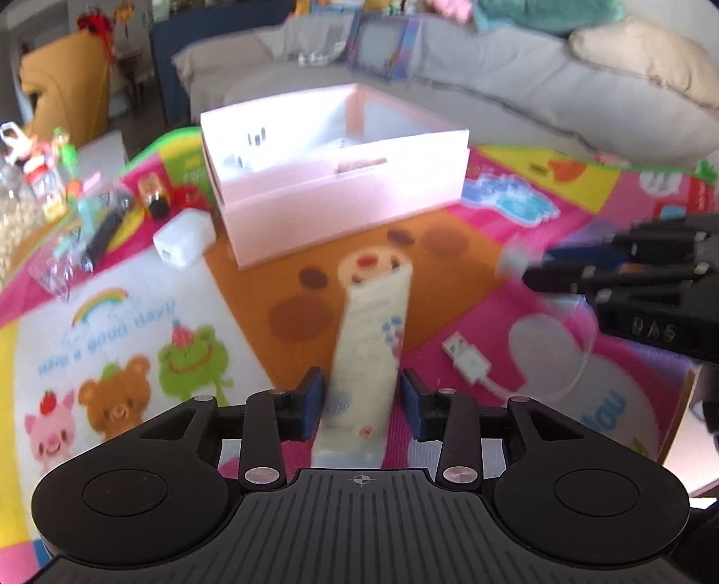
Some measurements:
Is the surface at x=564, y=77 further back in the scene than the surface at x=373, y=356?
yes
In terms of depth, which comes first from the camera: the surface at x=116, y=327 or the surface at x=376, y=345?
surface at x=376, y=345
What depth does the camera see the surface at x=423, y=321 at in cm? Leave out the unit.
19.6
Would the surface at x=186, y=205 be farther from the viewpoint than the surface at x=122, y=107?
no
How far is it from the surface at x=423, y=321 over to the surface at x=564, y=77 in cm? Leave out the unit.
91.0
